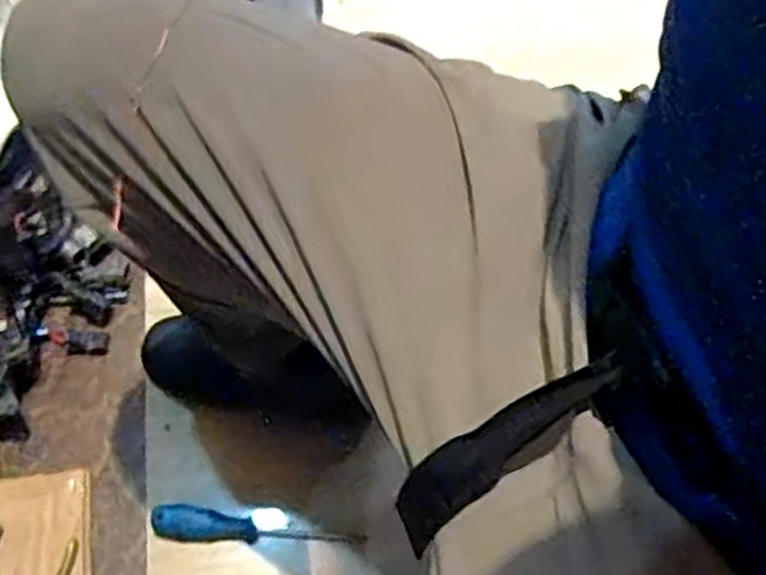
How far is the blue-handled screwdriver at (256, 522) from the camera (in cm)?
75.5
